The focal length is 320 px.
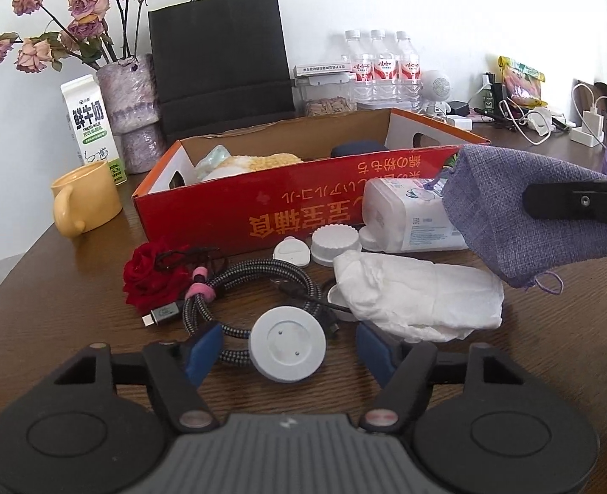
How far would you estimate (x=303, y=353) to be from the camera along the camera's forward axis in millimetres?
154

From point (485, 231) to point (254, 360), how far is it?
0.482ft

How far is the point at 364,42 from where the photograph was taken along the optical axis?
23.38 inches

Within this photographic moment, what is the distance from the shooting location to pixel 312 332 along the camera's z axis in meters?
0.157

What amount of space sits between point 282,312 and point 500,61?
91.8 centimetres

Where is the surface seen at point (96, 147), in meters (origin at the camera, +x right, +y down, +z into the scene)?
(-0.382, -0.186, 0.476)

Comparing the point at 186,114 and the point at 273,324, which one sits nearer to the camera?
the point at 273,324

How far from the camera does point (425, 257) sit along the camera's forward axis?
0.234 m

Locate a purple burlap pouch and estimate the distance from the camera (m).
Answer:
[516,204], 0.143 m

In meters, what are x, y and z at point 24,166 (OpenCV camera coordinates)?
(-0.738, -0.217, 0.577)

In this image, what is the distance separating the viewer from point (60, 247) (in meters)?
0.336

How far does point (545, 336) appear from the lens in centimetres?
15.2

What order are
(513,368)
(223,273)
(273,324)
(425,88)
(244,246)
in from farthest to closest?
(425,88), (244,246), (223,273), (273,324), (513,368)

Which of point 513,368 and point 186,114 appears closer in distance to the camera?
point 513,368

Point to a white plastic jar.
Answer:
[411, 214]

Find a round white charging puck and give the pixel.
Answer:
(287, 349)

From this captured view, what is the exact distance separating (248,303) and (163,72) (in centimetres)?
50.9

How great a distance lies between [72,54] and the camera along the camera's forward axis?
39.8cm

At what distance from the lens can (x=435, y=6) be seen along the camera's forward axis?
573mm

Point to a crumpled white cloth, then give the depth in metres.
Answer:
(420, 299), 0.165 metres

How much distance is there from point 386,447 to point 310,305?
0.138 m

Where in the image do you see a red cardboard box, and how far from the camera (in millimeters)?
(274, 202), 245 millimeters

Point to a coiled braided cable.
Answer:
(250, 284)
